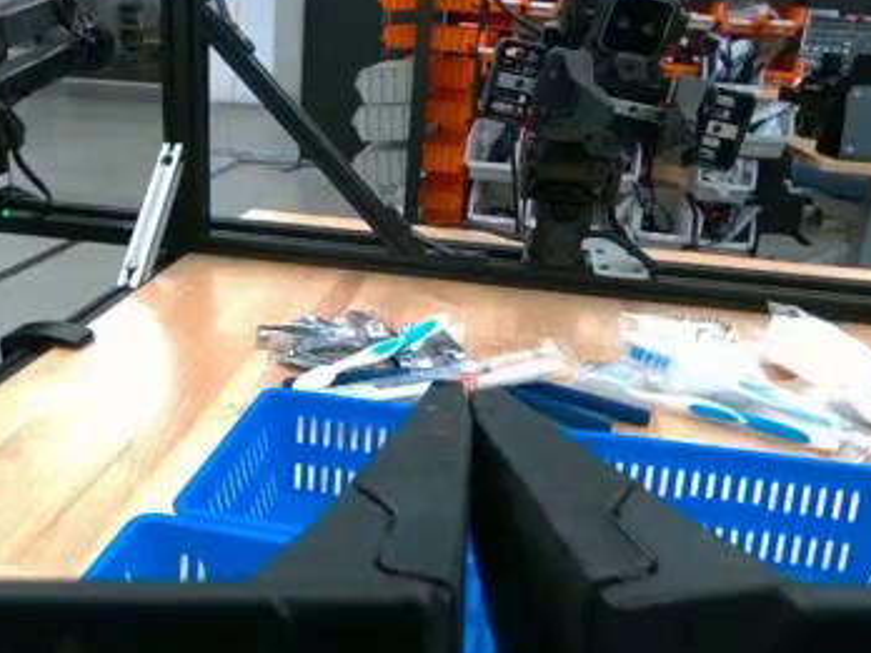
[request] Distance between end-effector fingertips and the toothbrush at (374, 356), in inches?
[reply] About 16.7 inches
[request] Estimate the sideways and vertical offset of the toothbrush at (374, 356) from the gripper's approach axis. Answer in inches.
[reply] 0.7 inches to the left, 7.2 inches down
